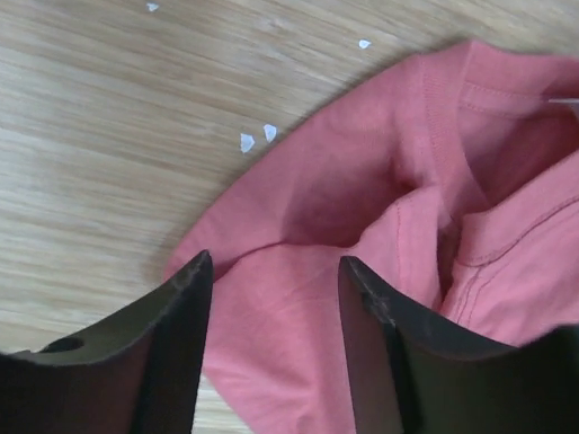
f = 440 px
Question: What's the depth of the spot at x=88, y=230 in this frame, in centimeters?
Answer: 17.7 centimeters.

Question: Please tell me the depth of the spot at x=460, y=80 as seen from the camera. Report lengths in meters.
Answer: 0.177 meters.

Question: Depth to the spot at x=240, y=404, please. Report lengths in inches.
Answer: 8.5 inches.

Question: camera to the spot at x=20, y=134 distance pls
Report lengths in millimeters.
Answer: 160 millimeters.

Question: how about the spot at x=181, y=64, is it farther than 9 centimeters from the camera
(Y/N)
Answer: Y.

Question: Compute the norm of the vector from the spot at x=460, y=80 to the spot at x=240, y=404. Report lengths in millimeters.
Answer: 178 millimeters.

